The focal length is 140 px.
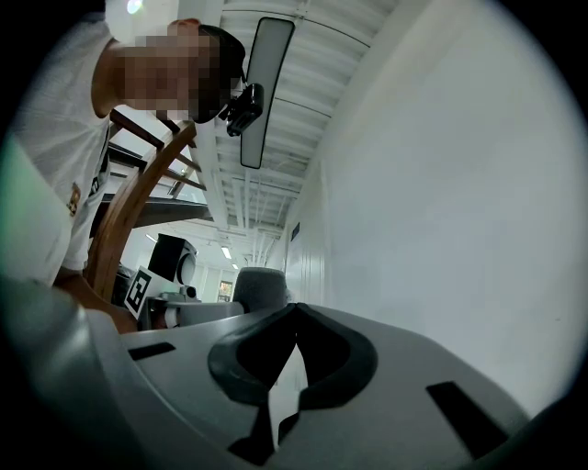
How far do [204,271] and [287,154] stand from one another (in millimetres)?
6533

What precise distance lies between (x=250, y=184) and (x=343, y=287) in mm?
1518

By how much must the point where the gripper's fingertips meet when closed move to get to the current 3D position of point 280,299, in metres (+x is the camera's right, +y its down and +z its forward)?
(-0.014, 0.028, 0.055)

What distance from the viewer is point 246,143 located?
3.355 feet

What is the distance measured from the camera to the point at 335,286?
0.60 meters

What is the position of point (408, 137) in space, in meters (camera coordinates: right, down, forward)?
(0.356, -0.312, 0.321)

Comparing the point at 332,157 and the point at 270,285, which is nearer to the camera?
the point at 270,285

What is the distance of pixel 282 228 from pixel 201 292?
547.2cm

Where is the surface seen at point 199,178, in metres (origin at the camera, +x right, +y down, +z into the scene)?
(-1.240, -0.708, 1.487)

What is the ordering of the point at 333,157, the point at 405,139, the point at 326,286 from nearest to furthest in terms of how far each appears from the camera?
the point at 405,139 → the point at 326,286 → the point at 333,157

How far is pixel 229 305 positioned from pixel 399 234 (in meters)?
0.43

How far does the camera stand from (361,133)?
22.86 inches

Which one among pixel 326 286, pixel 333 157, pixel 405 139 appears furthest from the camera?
pixel 333 157

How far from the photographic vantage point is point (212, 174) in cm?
147.7

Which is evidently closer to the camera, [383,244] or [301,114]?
[383,244]

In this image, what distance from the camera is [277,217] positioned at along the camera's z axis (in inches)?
95.58

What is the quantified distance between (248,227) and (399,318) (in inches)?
102.71

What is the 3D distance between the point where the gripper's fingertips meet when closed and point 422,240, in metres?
0.36

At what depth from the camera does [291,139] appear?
1304 mm

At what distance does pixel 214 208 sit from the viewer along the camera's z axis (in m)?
2.07

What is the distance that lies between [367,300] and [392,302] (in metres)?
0.10

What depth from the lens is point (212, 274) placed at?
5684 mm

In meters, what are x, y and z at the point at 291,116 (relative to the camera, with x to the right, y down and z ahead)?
(-0.055, -1.119, 1.083)

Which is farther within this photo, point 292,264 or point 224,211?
point 224,211

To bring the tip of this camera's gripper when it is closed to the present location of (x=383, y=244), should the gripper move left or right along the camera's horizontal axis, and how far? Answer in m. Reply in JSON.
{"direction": "right", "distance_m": 0.278}

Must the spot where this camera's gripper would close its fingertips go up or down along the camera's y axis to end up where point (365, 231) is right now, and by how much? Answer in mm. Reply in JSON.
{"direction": "up", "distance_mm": 62}

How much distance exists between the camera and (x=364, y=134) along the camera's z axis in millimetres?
558
